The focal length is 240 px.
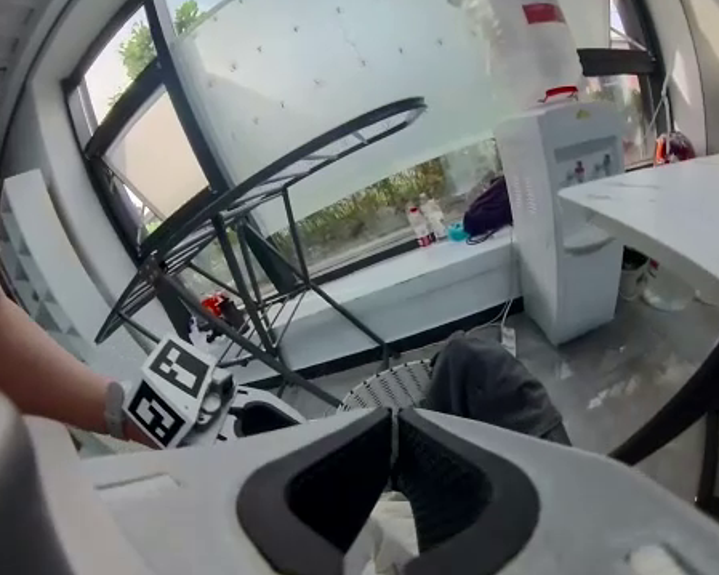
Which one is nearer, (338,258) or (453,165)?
(453,165)

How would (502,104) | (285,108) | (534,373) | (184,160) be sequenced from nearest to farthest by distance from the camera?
(502,104)
(534,373)
(285,108)
(184,160)

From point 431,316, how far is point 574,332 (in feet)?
2.015

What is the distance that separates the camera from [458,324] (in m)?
1.075

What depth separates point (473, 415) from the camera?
464 millimetres

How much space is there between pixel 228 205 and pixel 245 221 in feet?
1.715

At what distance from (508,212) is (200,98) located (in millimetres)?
1645

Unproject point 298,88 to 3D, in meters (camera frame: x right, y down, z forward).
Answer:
(-0.310, -0.919, 0.943)

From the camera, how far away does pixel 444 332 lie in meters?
1.103

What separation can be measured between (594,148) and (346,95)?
1.008 meters

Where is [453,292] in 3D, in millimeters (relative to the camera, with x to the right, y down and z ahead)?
(408, 21, 994)

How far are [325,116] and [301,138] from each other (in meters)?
0.155

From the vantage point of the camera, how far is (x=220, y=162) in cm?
106.8

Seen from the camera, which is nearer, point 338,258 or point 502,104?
point 502,104

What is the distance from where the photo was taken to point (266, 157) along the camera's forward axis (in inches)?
43.73

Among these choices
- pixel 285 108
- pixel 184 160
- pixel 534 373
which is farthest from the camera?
pixel 184 160

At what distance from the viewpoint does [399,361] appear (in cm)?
115.3

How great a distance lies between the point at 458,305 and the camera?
1.025 metres

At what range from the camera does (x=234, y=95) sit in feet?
3.157

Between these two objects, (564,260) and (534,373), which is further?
(534,373)

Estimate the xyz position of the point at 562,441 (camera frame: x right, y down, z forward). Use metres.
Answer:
(0.319, 0.253, 0.268)

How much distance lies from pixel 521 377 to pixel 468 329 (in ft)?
2.421

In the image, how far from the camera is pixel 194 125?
3.120 feet
